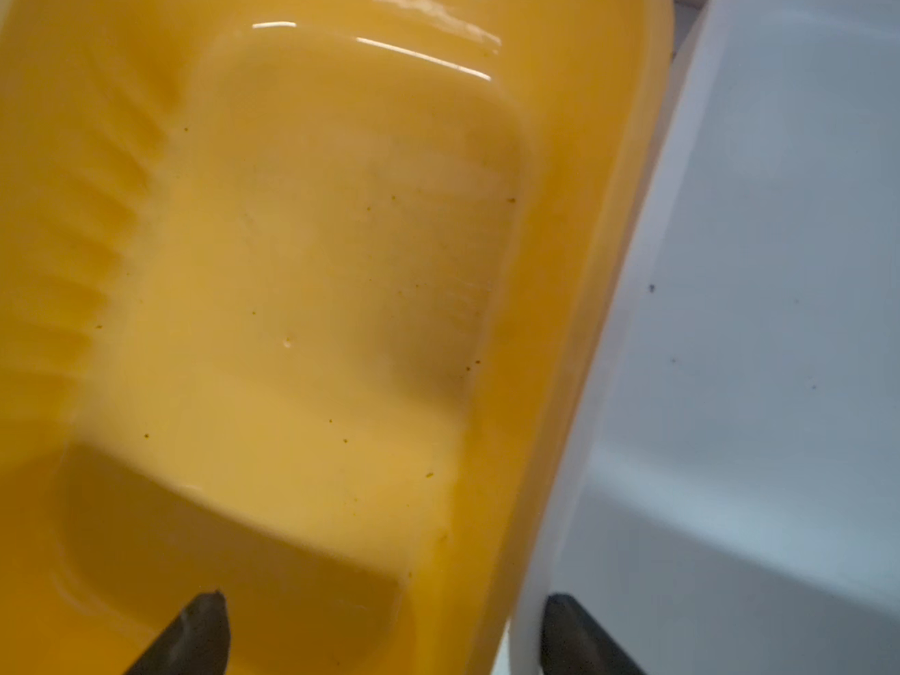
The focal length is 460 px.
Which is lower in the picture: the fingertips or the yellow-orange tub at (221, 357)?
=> the fingertips
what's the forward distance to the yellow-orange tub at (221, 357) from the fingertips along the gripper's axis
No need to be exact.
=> 9 cm
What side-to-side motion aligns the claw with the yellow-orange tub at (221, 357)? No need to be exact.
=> 6 cm to the left
